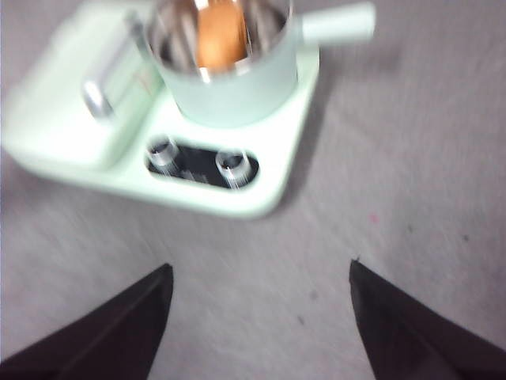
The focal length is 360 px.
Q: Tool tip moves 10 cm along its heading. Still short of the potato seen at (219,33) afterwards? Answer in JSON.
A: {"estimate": true}
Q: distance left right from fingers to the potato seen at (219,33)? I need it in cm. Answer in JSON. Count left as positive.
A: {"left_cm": 4.1}
